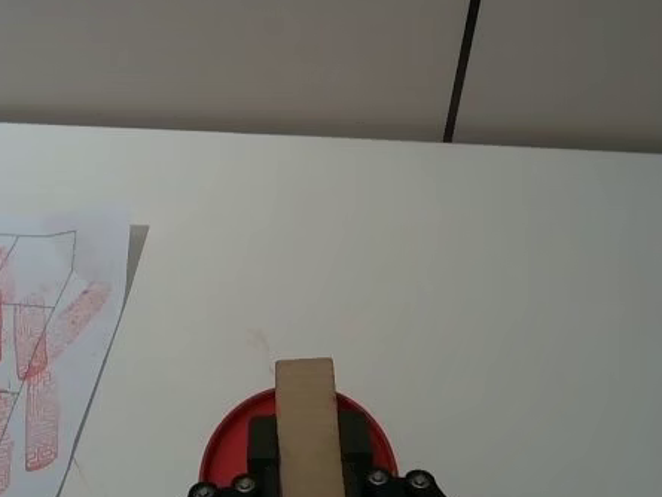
1. When you look at this photo, can you tell me which of the two, the stamp at column 307, row 444 or the point at column 258, row 232, is positioned farther away from the camera that took it?
the point at column 258, row 232
2. distance camera the point at column 536, row 310
approximately 24 centimetres
3. Please tell me whether the point at column 333, row 456 or the point at column 207, row 55 is farther from the camera.
the point at column 207, row 55
4. Looking at this photo, what's the depth of the point at column 344, row 164?
approximately 28 centimetres
5. Estimate, in the real 3D scene, the distance from the point at column 344, row 164 to the stamp at column 307, row 444.
approximately 15 centimetres
